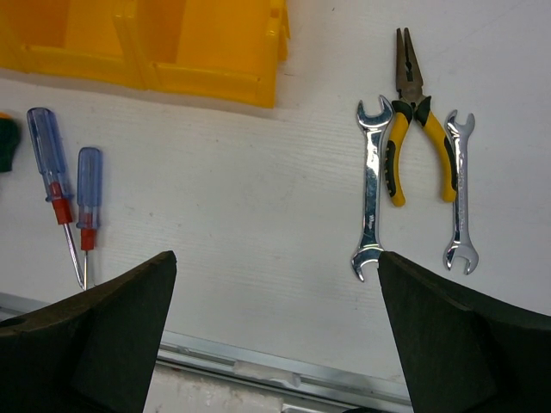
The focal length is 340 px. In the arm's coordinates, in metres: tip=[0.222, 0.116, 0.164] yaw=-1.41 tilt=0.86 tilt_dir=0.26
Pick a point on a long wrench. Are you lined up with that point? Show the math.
Long wrench: pixel (369, 194)
Going straight down, the gripper lands at: (298, 234)
Error right in the image ≈ 0.067 m
Error up in the image ≈ 0.038 m
Image right, in the arm's axes = (cos(yaw), sin(yaw)) = (cos(-1.41), sin(-1.41)) = (0.160, -0.987)
Image up, in the arm's axes = (-sin(yaw), cos(yaw)) = (0.987, 0.160)
Move = error right · image right + error up · image up = 0.067 · (0.160, -0.987) + 0.038 · (0.987, 0.160) = (0.048, -0.060) m
New position = tip + move = (0.222, 0.116) + (0.048, -0.060) = (0.270, 0.056) m
Distance to move = √(0.048² + (-0.060)²) = 0.077 m
Lined up (within 0.02 m)? 0.077 ≥ 0.02, so no
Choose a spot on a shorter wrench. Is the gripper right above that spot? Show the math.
Shorter wrench: pixel (461, 194)
Going straight down, the gripper lands at: (298, 234)
Error right in the image ≈ 0.149 m
Error up in the image ≈ 0.037 m
Image right, in the arm's axes = (cos(yaw), sin(yaw)) = (cos(-1.41), sin(-1.41)) = (0.160, -0.987)
Image up, in the arm's axes = (-sin(yaw), cos(yaw)) = (0.987, 0.160)
Move = error right · image right + error up · image up = 0.149 · (0.160, -0.987) + 0.037 · (0.987, 0.160) = (0.060, -0.141) m
New position = tip + move = (0.222, 0.116) + (0.060, -0.141) = (0.282, -0.025) m
Distance to move = √(0.060² + (-0.141)²) = 0.153 m
Lined up (within 0.02 m)? 0.153 ≥ 0.02, so no
